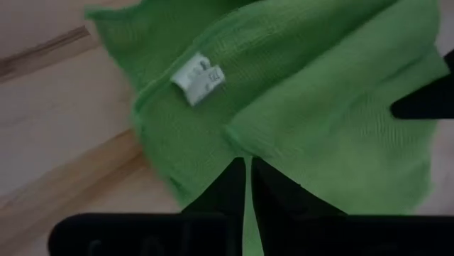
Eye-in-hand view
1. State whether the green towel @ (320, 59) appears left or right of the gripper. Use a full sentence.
Measured against the claw, the green towel lies right.
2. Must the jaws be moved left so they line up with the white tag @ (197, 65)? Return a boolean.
true
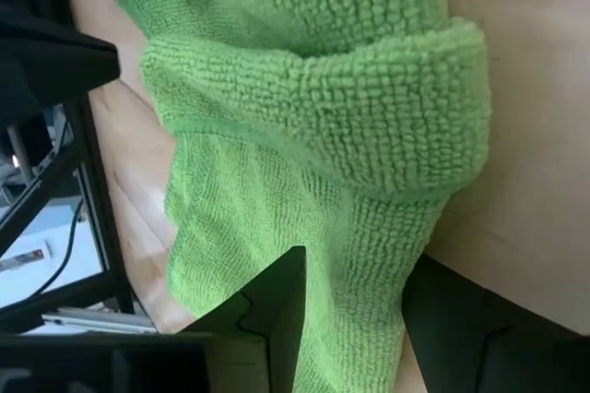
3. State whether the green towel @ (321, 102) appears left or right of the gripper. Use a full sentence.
Measured against the claw, the green towel lies left.
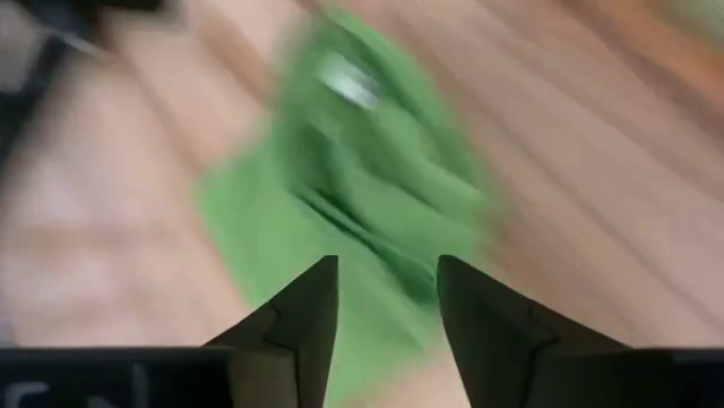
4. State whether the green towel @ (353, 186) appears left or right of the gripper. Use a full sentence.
Measured against the claw, the green towel @ (353, 186) lies left.
